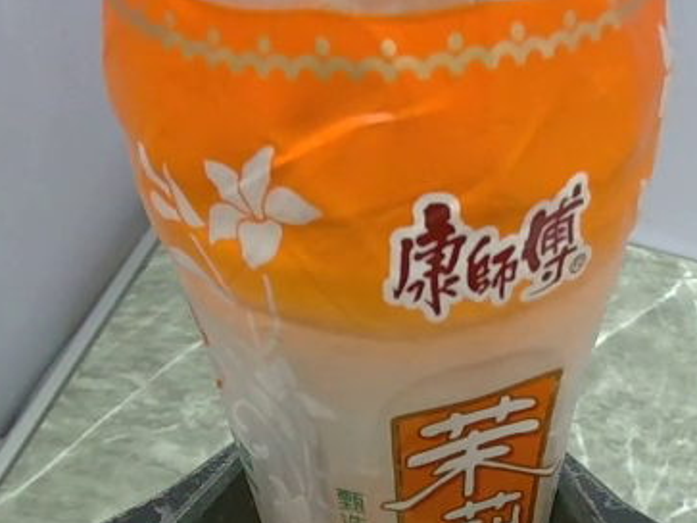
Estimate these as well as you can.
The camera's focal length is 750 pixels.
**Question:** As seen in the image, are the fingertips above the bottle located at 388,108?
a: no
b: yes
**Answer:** a: no

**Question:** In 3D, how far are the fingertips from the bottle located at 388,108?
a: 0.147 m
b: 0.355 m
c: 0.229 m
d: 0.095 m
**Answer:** d: 0.095 m

